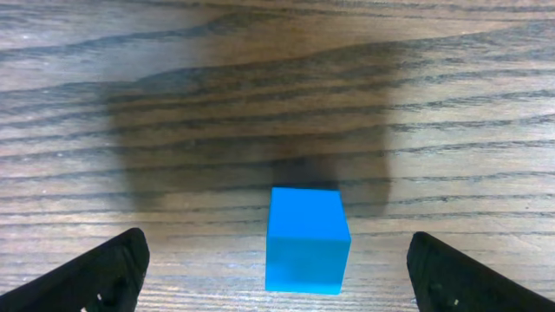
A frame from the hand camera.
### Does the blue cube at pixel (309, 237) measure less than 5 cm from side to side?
yes

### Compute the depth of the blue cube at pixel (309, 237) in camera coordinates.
around 8.6 cm

